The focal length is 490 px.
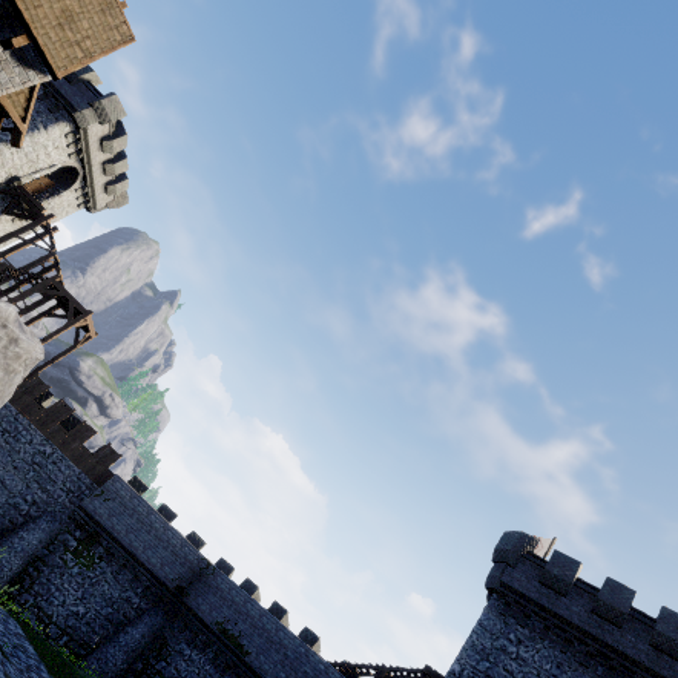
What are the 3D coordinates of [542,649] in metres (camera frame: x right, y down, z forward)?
(9.23, 14.09, 19.91)

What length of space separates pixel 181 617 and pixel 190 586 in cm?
175

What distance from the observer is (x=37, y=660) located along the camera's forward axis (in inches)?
678

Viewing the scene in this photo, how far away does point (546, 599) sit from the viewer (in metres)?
21.1

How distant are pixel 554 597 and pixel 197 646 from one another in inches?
801

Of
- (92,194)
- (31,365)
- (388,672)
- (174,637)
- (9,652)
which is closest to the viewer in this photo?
(31,365)

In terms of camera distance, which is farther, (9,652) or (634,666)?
(634,666)

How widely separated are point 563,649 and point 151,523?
971 inches

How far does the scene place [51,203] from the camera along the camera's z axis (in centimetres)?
4104

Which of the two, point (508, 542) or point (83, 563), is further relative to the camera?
point (83, 563)

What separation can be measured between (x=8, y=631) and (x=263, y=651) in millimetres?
13236

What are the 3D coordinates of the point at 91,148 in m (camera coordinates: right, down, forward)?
(-16.92, -13.02, 38.50)

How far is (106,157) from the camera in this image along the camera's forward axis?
40.4m

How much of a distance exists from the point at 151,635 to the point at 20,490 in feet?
37.4

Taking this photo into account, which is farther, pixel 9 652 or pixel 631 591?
pixel 631 591

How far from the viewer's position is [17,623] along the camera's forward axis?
63.0 ft

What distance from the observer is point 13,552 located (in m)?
28.1

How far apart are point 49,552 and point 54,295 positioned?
15.8 metres

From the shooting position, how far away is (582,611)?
66.4ft

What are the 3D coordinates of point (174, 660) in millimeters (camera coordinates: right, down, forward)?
(-9272, 18487, 27607)

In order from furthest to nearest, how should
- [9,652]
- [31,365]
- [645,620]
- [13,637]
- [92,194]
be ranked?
[92,194], [645,620], [13,637], [9,652], [31,365]

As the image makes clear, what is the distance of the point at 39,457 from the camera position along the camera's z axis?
103 ft

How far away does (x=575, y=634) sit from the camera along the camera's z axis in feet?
64.5
